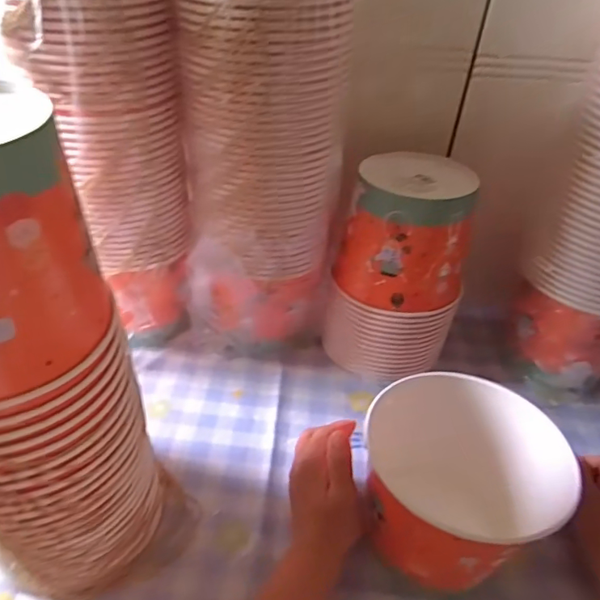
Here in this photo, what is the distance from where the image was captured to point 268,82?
449mm

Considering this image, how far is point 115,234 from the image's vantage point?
541 mm

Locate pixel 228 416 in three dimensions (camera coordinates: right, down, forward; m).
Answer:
(-0.086, 0.140, 0.578)

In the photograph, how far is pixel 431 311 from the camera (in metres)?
0.60

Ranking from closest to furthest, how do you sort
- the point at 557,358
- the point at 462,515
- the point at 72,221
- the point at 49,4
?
the point at 72,221 → the point at 49,4 → the point at 462,515 → the point at 557,358

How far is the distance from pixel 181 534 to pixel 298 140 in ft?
1.29

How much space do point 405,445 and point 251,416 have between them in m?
0.18

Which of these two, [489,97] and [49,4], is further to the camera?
[489,97]

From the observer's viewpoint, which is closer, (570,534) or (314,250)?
(570,534)

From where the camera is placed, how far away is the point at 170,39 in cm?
48.3

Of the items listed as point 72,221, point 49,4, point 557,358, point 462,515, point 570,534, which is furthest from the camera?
point 557,358

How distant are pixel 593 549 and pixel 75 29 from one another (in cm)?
62.5

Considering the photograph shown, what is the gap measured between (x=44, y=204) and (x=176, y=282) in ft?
1.29

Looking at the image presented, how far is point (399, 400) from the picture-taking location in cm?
55.6

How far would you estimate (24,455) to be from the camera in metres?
0.29

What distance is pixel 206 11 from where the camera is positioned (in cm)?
43.3

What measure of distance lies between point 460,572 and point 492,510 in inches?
4.82

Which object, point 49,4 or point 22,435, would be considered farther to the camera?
point 49,4

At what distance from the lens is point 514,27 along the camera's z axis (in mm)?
611

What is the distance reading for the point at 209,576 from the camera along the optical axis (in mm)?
422

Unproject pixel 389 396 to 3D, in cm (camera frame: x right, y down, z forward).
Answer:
(10.1, 11.2, 56.5)

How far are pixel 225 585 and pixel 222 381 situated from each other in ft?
0.86

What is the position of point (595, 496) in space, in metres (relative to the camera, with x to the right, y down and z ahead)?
(0.274, 0.184, 0.463)
